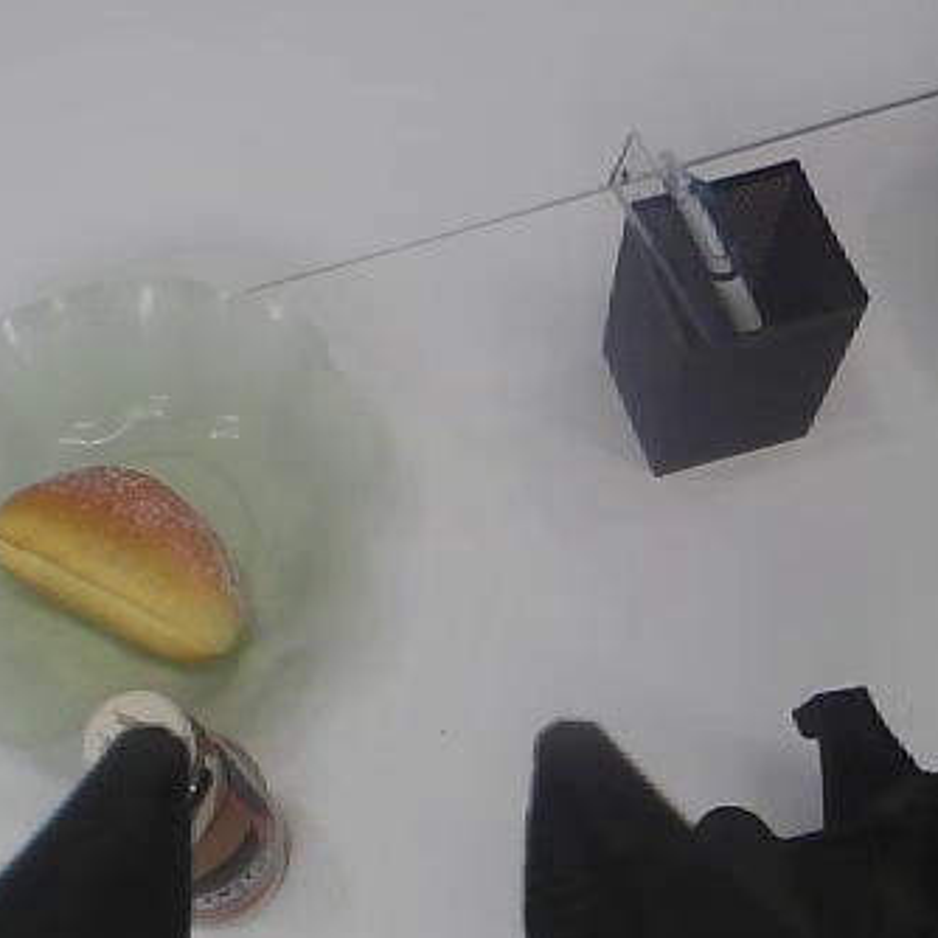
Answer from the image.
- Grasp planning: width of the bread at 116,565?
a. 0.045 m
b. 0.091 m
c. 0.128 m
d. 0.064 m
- d
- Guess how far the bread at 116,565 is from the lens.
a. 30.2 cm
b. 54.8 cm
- b
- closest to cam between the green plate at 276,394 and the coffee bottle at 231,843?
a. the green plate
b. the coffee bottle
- b
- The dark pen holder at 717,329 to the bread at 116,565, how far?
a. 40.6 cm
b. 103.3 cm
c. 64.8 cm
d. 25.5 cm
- d
